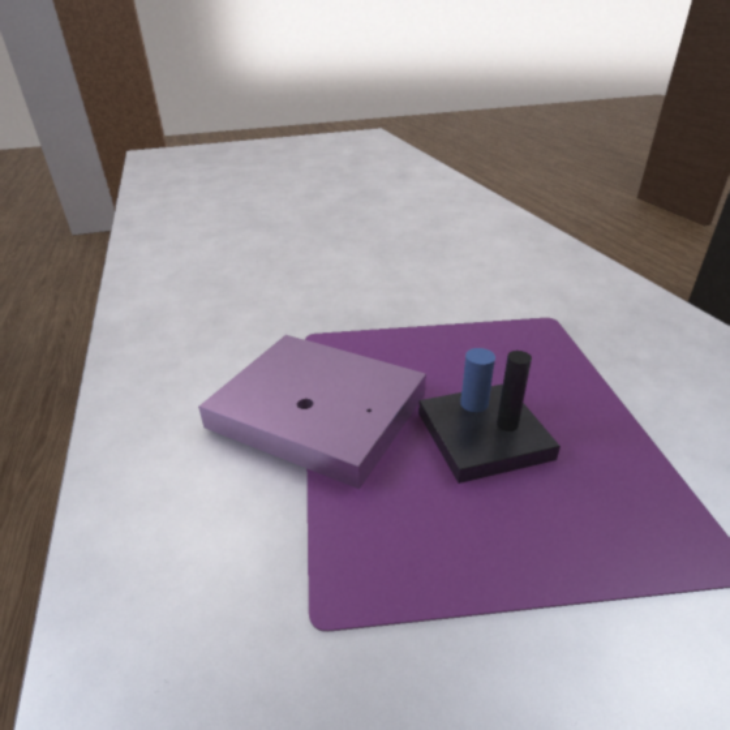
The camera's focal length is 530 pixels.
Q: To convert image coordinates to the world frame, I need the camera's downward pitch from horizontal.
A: 35 degrees.
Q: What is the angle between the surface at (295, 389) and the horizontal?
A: 0 degrees.
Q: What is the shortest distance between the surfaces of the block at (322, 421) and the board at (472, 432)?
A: 0.5 centimeters.
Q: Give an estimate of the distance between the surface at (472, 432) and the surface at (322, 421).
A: 11.0 centimeters.
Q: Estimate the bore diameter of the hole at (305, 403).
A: 1.3 centimeters.
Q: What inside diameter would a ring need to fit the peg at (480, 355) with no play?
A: 2.1 centimeters.
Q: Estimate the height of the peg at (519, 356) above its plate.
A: 6.1 centimeters.
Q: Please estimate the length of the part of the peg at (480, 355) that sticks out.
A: 4.5 centimeters.
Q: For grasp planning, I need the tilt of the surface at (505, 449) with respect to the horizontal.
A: 0 degrees.
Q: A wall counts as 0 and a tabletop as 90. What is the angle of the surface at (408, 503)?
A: 90 degrees.
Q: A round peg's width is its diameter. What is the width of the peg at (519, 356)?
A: 1.6 centimeters.
